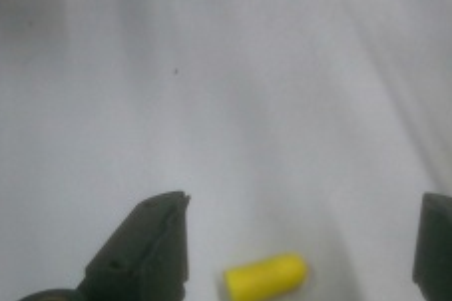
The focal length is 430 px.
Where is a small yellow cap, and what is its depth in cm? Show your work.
Location: (265, 282)
Edges: (228, 292), (307, 269)
Size in pixels = √((307 − 228)² + (292 − 269)²) = 82 px
Physical size ≈ 2.5 cm
Depth = focal length × physical size / size in pixels = 430 × 2.5 / 82 = 13.1 cm
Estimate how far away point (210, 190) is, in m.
0.15
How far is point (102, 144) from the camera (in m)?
0.16
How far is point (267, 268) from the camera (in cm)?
13.2
